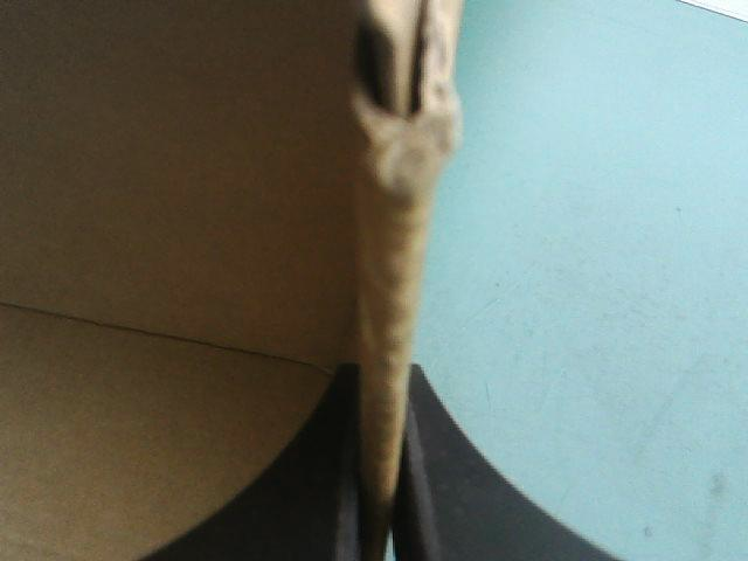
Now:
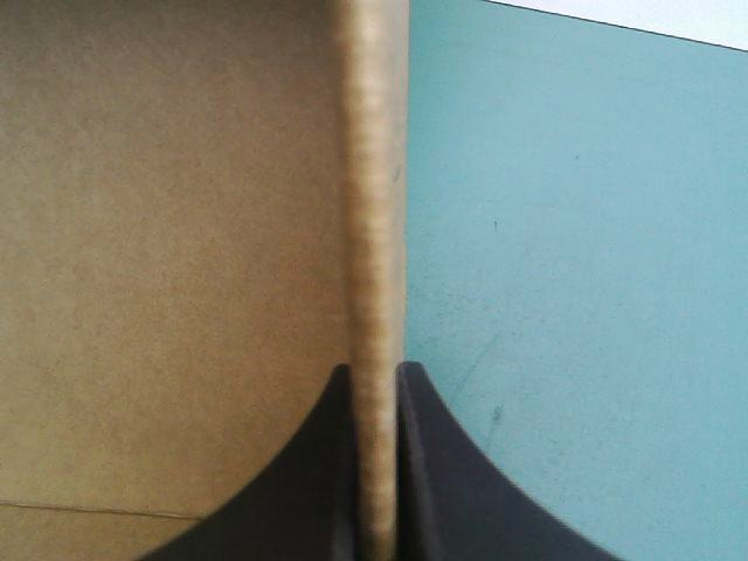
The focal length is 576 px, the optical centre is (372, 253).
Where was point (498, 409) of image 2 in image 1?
[708, 463]
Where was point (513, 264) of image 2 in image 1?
[702, 255]
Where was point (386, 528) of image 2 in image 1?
moved
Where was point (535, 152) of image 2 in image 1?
[712, 130]
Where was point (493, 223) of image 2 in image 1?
[666, 200]
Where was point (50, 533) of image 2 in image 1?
out of view
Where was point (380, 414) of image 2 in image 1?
moved
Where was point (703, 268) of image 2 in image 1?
out of view
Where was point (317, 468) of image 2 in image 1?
on the gripper
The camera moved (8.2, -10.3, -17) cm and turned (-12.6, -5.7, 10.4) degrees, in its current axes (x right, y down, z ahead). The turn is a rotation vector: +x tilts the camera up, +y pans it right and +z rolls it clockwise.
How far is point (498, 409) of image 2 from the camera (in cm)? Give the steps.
Match in image 1: (708, 463)
Lens distortion: small
With the camera's turn undone = (708, 463) rotated by (12.6, 5.7, -10.4) degrees = (795, 269)
Parallax in x = 795 - 498 = 297 px
Pixels from centre = 795 - 372 = 423 px
Depth = (focal length × move right - pixels from centre × move ahead) / parallax = (576 × 8.2 - 423 × (-17)) / 297 = (4723.2 - (-7191)) / 297 = 11914.2 / 297 = 40.1 cm
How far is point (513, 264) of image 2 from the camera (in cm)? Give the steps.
Match in image 1: (702, 255)
Lens distortion: small
With the camera's turn undone = (702, 255) rotated by (12.6, 5.7, -10.4) degrees = (779, 50)
Parallax in x = 779 - 513 = 266 px
Pixels from centre = 779 - 372 = 407 px
Depth = (focal length × move right - pixels from centre × move ahead) / parallax = (576 × 8.2 - 407 × (-17)) / 266 = (4723.2 - (-6919)) / 266 = 11642.2 / 266 = 43.8 cm
